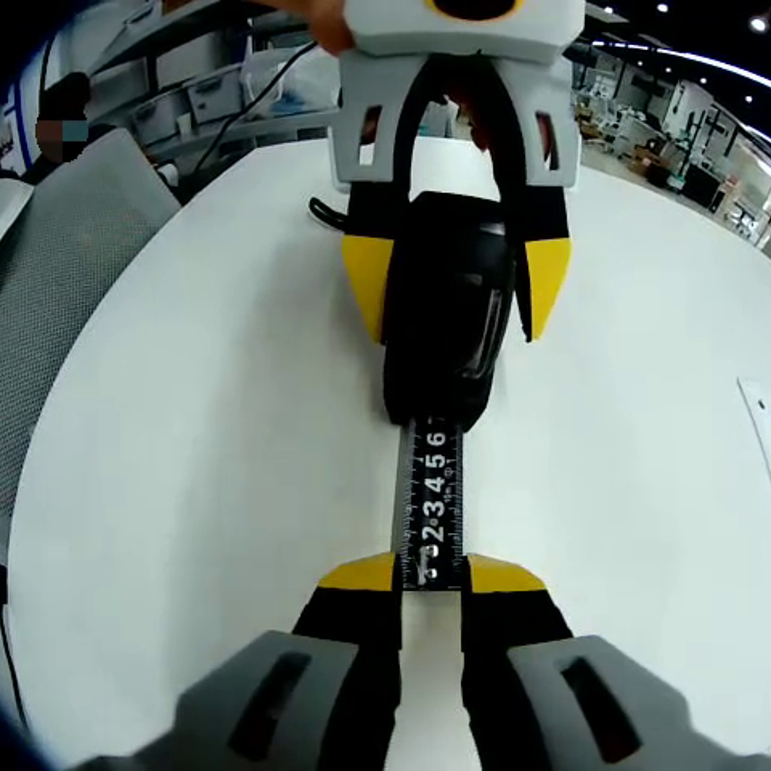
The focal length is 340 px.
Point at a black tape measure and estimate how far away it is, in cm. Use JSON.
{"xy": [434, 497], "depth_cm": 12.6}
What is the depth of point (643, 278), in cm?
25.6
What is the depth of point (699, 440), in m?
0.168
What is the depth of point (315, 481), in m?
0.140
